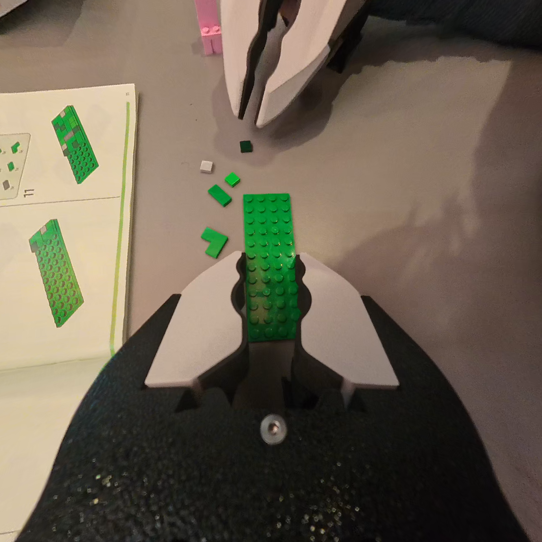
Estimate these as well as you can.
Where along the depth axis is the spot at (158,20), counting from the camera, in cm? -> 20.4 centimeters
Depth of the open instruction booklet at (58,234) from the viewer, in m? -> 0.144 meters
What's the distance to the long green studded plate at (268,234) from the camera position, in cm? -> 14.9 centimeters
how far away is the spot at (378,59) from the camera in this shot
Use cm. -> 20.0 centimeters
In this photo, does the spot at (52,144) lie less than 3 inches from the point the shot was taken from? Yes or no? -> no
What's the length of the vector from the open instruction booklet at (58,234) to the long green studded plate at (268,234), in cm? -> 13.3 centimeters
